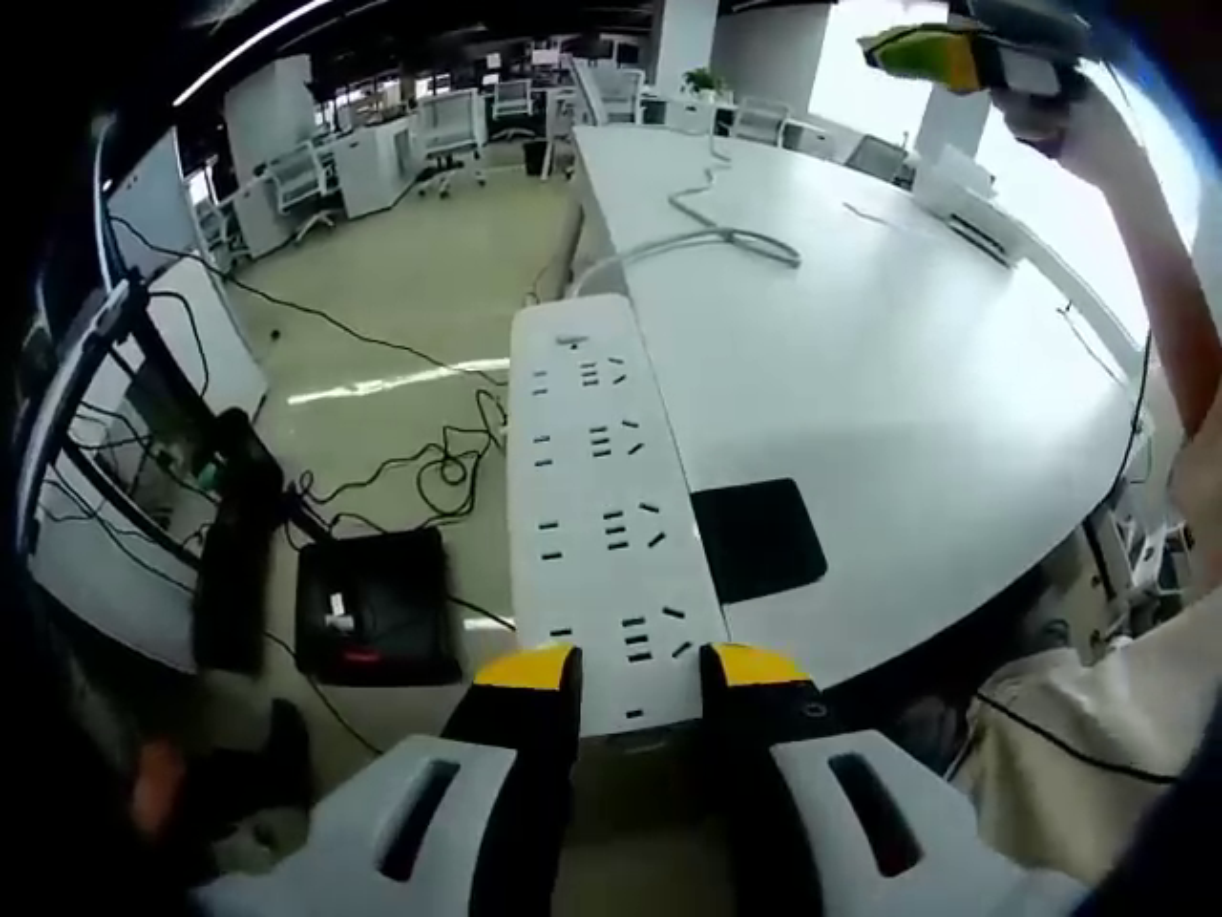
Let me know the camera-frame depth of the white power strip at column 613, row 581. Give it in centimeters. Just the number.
13.8
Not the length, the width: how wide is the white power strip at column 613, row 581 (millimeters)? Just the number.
72
